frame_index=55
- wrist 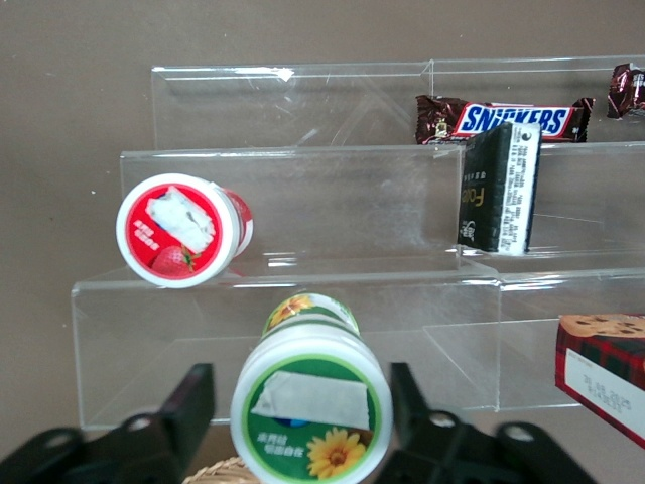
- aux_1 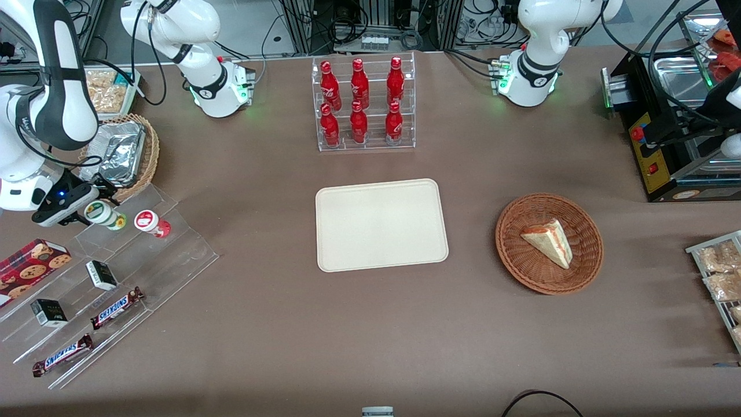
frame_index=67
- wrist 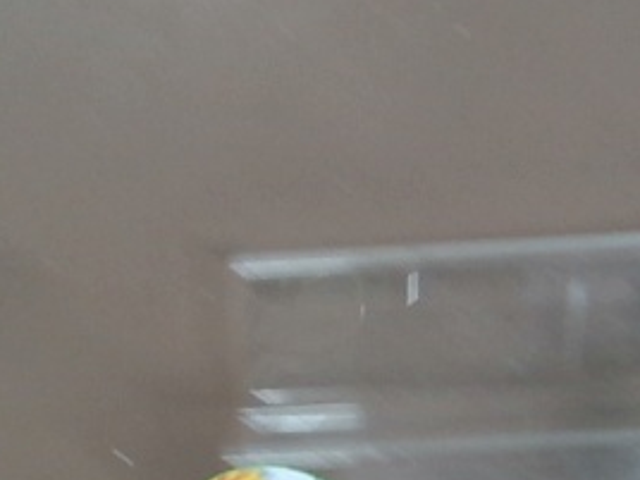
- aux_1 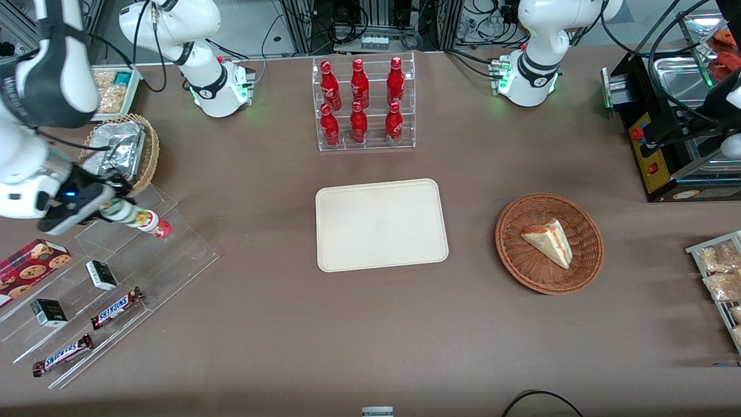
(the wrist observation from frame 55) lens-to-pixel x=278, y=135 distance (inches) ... 13.7
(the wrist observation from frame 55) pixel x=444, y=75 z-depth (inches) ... 13.8
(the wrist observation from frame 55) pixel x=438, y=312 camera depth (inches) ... 8.6
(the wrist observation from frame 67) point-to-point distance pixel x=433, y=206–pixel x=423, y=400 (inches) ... 3.9
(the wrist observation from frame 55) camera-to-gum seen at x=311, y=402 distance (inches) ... 4.9
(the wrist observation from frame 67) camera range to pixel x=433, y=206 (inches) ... 18.4
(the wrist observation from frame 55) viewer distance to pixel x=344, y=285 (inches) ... 8.4
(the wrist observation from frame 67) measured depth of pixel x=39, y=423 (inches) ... 18.7
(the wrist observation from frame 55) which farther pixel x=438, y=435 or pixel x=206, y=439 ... pixel x=206, y=439
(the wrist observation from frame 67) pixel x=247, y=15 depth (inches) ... 18.5
